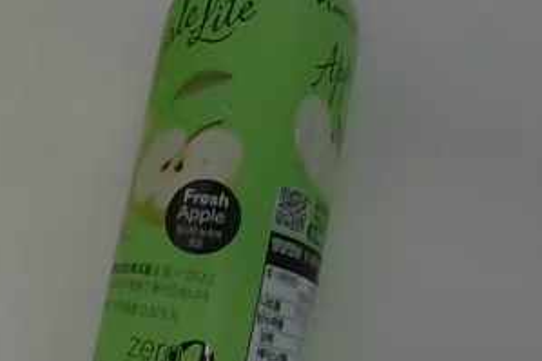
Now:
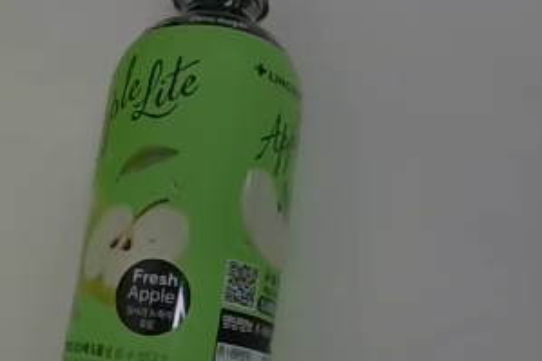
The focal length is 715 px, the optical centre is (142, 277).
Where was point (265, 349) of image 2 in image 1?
[313, 278]
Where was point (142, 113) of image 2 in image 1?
[198, 39]
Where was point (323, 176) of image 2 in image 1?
[376, 120]
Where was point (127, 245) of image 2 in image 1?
[179, 167]
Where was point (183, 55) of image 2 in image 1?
out of view
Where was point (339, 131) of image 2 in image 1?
[395, 75]
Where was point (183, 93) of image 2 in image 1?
[241, 18]
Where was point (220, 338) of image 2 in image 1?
[268, 260]
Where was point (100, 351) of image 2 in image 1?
[148, 270]
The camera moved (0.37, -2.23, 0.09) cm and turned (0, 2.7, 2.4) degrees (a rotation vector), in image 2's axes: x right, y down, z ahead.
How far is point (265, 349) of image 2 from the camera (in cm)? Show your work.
Same point in image 1: (313, 278)
Lens distortion: small
With the camera's turn undone = (313, 278) rotated by (0, -2.7, -2.4) degrees = (278, 272)
Shift in y = 272 - 349 = -77 px
Pixels from centre = 272 - 277 = -5 px
Depth = (focal length * move down - pixels from centre * move ahead) / shift = (715 * (-2.23) - (-5) * 0.09) / (-77) = (-1594.45 - (-0.45)) / (-77) = -1594 / (-77) = 20.7 cm
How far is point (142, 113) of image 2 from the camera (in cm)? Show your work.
Same point in image 1: (198, 39)
Lens distortion: small
With the camera's turn undone = (198, 39) rotated by (0, -2.7, -2.4) degrees = (154, 38)
Shift in y = 38 - 113 = -75 px
Pixels from centre = 38 - 277 = -239 px
Depth = (focal length * move down - pixels from centre * move ahead) / shift = (715 * (-2.23) - (-239) * 0.09) / (-75) = (-1594.45 - (-21.51)) / (-75) = -1572.94 / (-75) = 21.0 cm
